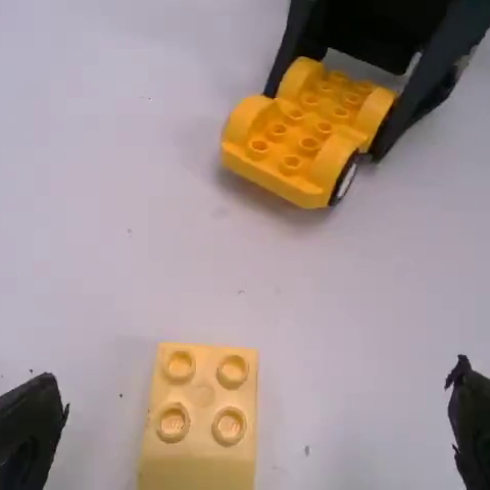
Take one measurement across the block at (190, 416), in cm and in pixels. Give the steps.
Real size ~ 3.1 cm
Endpoints: (148, 415), (257, 419)
Apparent size = sqrt((257 - 148)**2 + (419 - 415)**2) = 109 px
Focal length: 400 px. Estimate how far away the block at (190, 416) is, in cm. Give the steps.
Distance = focal length * real size / apparent size = 400 * 3.1 / 109 = 11.4 cm
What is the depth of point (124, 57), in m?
0.24
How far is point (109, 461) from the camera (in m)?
0.12
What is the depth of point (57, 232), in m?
0.17
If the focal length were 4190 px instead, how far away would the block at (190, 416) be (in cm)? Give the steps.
Distance = focal length * real size / apparent size = 4190 * 3.1 / 109 = 119.2 cm
